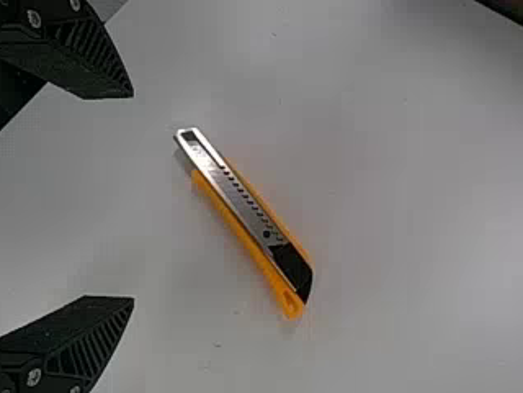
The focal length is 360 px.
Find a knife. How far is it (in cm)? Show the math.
Position in the image: (249, 220)
Edges: (187, 128), (306, 300)
Span in the image = sqrt((306 - 187)**2 + (300 - 128)**2) = 209 px
Actual span ~ 15.0 cm
Distance from the camera = focal length * actual span / span in the image = 360 * 15.0 / 209 = 25.8 cm
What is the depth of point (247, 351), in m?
0.232
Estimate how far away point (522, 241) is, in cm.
29.9
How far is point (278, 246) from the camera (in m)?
0.242
